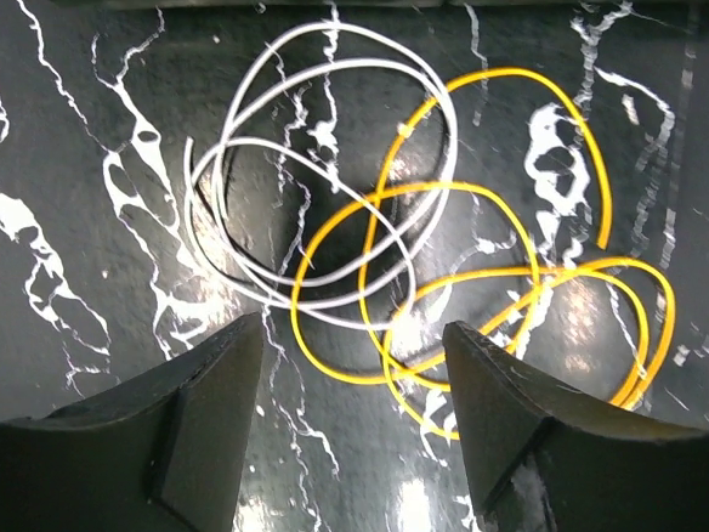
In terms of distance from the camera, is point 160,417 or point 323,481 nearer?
point 160,417

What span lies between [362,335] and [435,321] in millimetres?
32

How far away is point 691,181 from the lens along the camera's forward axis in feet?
0.632

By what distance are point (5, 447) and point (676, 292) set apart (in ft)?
0.778

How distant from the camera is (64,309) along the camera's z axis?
0.191m

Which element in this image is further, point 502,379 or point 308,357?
point 308,357

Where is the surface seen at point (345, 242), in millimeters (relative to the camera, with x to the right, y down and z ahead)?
(-4, -9, 190)

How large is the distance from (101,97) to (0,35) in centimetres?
3.7

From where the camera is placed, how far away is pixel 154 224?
18.5cm

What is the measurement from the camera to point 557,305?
7.96 inches

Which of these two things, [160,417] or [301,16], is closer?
[160,417]

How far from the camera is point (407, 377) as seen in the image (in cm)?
20.5

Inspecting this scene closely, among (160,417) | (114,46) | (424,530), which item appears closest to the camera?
(160,417)

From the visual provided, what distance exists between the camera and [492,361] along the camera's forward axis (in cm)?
10.7

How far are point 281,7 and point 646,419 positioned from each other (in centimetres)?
16.8

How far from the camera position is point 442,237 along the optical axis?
0.192m

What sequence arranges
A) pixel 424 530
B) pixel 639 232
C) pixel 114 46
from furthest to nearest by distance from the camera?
pixel 424 530 → pixel 639 232 → pixel 114 46

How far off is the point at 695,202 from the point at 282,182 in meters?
0.172

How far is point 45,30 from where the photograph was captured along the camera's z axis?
0.168 m

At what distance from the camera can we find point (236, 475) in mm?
117

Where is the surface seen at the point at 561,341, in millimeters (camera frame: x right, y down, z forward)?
(92, 34, 206)

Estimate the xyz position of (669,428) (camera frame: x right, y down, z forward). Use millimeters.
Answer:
(48, 25, 70)

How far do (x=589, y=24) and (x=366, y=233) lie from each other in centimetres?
11.6
